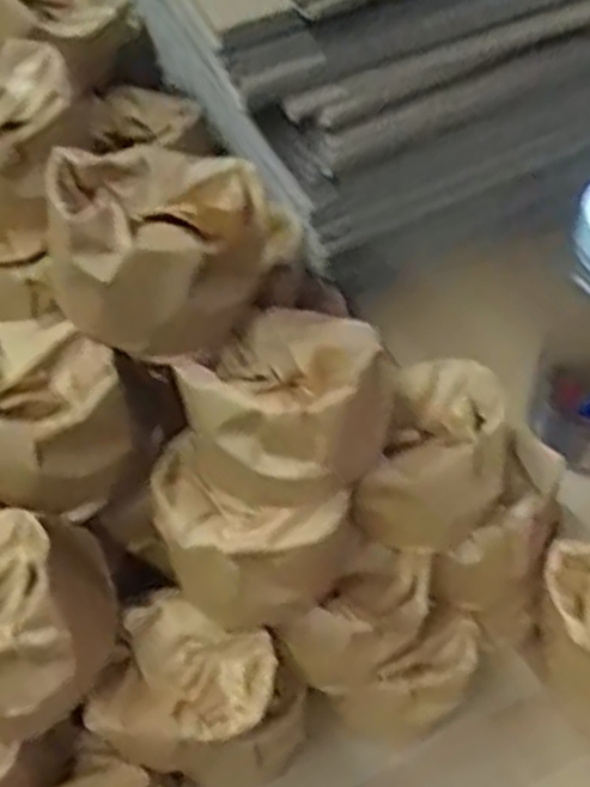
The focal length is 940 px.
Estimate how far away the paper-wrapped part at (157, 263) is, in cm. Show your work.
Endpoints: (47, 236), (269, 236)
Actual size ≈ 9.0 cm
Size in the image = 269 - 47 = 222 px
Distance = focal length · actual size / size in the image = 940 · 9.0 / 222 = 38.1 cm
